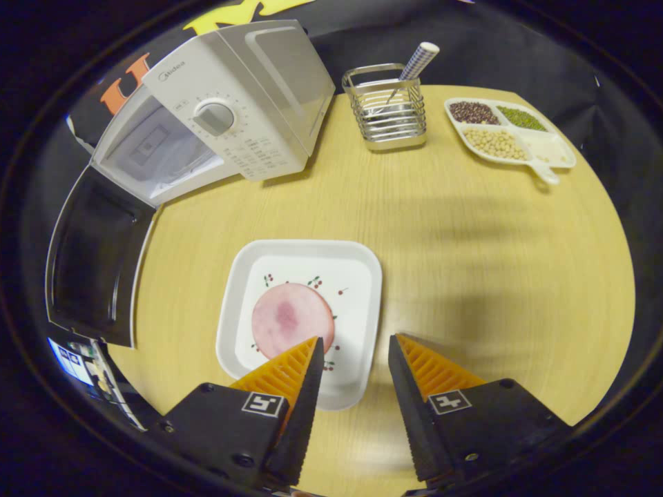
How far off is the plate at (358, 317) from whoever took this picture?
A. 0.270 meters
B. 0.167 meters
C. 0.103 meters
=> B
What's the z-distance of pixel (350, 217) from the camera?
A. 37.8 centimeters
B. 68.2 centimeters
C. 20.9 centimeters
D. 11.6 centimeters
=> C
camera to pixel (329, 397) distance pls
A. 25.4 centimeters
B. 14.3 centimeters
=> B
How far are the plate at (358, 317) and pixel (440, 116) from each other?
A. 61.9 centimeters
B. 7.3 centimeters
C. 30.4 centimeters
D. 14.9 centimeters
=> C
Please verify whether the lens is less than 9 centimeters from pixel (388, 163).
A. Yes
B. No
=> B
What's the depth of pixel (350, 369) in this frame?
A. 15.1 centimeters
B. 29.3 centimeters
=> A
